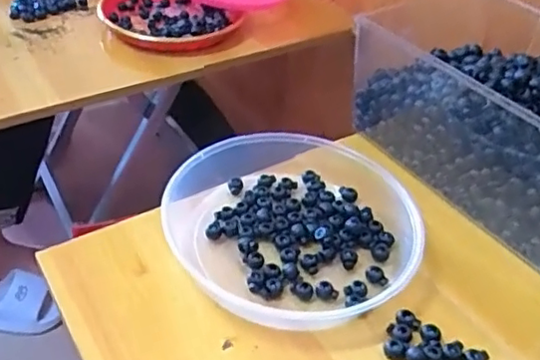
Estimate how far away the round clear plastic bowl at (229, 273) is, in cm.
56.8
